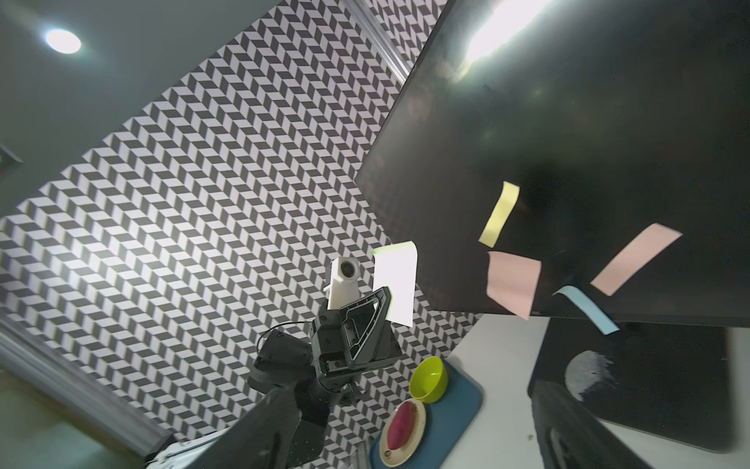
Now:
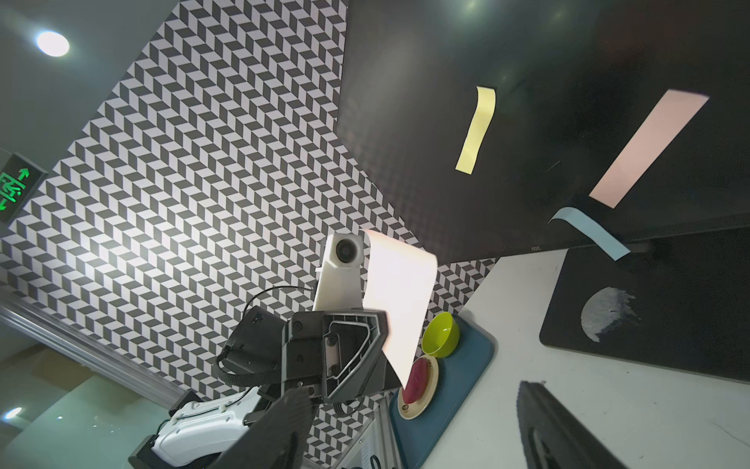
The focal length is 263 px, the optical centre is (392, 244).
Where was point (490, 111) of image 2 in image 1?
[512, 201]
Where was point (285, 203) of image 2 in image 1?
[291, 235]
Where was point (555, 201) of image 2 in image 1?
[558, 279]
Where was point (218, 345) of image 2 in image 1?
[197, 371]
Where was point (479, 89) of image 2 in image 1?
[505, 183]
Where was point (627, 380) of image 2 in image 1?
hidden
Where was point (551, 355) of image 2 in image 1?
hidden
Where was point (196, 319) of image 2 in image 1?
[179, 341]
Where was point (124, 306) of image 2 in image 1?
[102, 320]
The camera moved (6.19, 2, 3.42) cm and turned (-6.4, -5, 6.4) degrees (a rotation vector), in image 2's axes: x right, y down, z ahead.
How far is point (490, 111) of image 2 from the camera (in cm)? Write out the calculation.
In image 1: (512, 201)
Lens distortion: small, but non-square pixels can throw off triangulation
Depth ≈ 23.5 cm
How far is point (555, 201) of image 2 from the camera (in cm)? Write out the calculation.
In image 1: (558, 279)
Lens distortion: small
Without the rotation = (558, 279) rotated by (6.4, 5, -6.4) degrees = (593, 230)
Parallax in x = 593 − 555 = 38 px
Pixels from centre = 593 − 392 = 201 px
Depth = (focal length × move right − pixels from centre × move ahead) ÷ parallax = (263 × 6.19 − 201 × 3.42) ÷ 38 = (1627.97 − 687.42) ÷ 38 = 940.55 ÷ 38 = 24.8 cm
